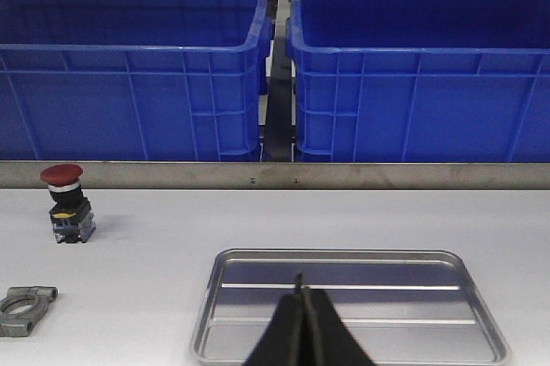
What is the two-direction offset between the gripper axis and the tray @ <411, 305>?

right 0.096 meters and down 0.148 meters

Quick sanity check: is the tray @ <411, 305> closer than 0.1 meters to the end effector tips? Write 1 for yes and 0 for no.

0

